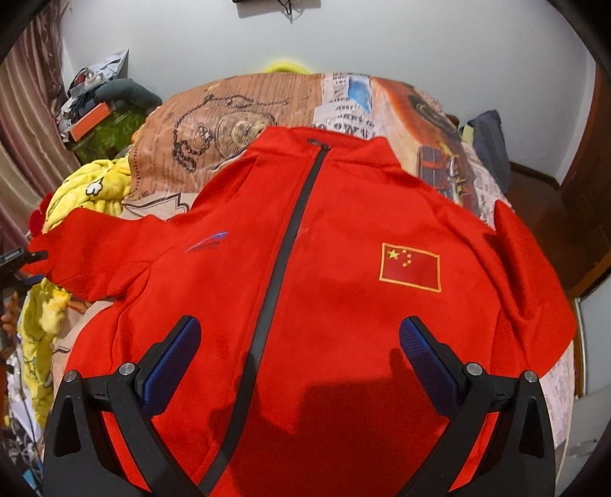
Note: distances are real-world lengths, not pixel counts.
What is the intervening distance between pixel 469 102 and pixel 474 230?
1295 mm

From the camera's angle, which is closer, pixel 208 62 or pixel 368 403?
pixel 368 403

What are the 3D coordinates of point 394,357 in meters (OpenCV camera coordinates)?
(0.067, 0.073, 0.145)

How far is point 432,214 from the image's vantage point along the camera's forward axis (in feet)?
0.77

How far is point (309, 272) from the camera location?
191mm

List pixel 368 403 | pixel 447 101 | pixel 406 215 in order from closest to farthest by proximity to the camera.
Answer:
pixel 368 403 → pixel 406 215 → pixel 447 101

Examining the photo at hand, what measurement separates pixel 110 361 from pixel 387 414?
26.6cm

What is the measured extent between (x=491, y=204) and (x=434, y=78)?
1.09 metres

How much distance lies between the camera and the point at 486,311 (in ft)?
0.49

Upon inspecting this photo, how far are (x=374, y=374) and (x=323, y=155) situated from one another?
258 mm

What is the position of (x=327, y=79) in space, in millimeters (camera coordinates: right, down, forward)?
(71, -429, 464)

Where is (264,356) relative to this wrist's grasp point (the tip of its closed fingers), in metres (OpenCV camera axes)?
(-0.026, 0.038, 0.029)

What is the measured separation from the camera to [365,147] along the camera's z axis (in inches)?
11.59

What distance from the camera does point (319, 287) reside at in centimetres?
18.2

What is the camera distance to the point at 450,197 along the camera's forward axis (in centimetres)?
28.8

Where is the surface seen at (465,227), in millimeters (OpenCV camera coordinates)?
(188, -30, 216)

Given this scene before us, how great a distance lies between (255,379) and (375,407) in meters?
0.09

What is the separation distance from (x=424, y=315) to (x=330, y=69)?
4.144 ft

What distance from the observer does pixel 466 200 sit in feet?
0.93

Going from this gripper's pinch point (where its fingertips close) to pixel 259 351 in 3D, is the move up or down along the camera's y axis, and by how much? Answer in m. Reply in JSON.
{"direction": "down", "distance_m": 0.035}

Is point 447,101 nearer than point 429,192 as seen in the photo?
No

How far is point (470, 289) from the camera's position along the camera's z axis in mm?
166

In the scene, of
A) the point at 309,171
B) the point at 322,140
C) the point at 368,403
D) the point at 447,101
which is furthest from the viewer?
the point at 447,101

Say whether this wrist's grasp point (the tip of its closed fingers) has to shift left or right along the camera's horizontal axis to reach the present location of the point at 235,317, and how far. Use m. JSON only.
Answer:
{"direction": "left", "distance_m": 0.051}

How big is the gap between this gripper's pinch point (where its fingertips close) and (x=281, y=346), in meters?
0.05

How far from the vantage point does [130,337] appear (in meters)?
0.18

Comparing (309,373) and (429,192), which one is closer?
(309,373)
